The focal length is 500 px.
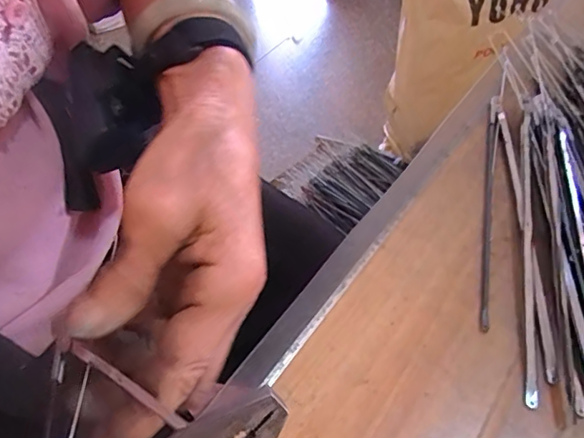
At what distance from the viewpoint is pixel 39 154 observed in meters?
0.290

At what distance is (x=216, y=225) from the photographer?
196 mm

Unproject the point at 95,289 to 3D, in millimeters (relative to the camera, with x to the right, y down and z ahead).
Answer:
(-77, 28, 198)

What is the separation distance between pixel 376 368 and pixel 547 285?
0.309 feet

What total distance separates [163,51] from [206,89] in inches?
2.05

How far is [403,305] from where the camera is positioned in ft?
0.799

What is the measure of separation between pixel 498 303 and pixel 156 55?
213 millimetres

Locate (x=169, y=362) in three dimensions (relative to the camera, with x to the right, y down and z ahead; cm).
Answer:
(-4.5, 5.3, 18.5)

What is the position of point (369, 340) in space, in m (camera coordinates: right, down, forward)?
(0.036, 0.057, 0.235)

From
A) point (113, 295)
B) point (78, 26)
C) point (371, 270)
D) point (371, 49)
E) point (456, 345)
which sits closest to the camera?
point (113, 295)

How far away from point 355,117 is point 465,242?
3.515 feet

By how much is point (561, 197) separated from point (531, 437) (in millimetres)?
127

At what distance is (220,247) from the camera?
19.2 centimetres

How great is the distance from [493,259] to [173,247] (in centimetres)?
16.3

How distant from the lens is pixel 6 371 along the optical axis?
0.269 m

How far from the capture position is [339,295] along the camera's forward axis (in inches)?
9.80

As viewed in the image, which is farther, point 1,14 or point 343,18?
point 343,18

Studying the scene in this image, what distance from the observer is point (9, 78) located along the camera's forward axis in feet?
0.850

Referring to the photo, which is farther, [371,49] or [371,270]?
[371,49]

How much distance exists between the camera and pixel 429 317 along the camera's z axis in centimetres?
23.9

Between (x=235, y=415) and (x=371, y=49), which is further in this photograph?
(x=371, y=49)

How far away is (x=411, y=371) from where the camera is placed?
22.5 centimetres

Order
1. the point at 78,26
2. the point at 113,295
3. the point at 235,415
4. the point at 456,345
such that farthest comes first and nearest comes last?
the point at 78,26, the point at 456,345, the point at 113,295, the point at 235,415
